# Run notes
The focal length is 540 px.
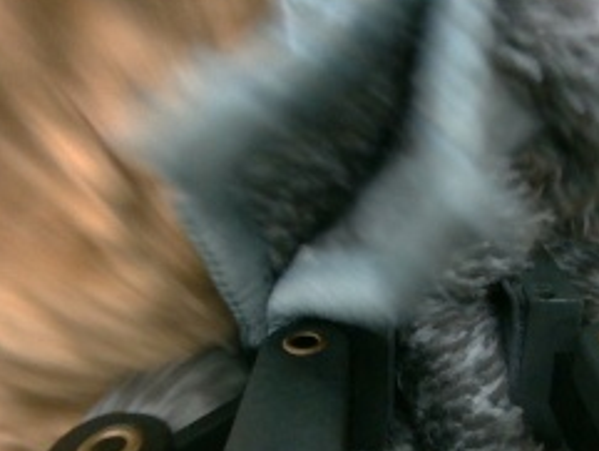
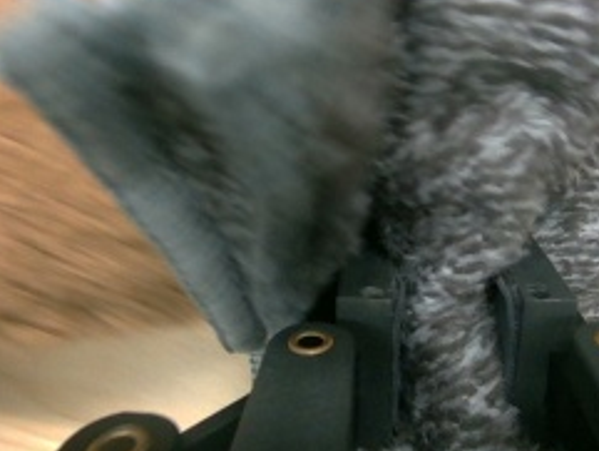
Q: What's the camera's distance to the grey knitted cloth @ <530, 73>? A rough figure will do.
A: Roughly 74mm from the viewpoint.
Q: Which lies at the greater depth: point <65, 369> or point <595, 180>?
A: Point <65, 369> is deeper.
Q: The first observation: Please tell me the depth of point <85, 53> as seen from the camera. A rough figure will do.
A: 79mm, roughly.
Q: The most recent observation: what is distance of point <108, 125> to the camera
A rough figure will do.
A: I'd estimate 76mm.
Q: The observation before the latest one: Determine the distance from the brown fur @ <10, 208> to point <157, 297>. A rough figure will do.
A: 24mm or so.
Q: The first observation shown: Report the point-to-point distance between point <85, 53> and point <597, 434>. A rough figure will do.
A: Somewhere around 83mm.
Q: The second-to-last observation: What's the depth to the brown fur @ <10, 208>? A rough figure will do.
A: 84mm, roughly.
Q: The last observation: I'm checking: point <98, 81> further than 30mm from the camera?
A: Yes.
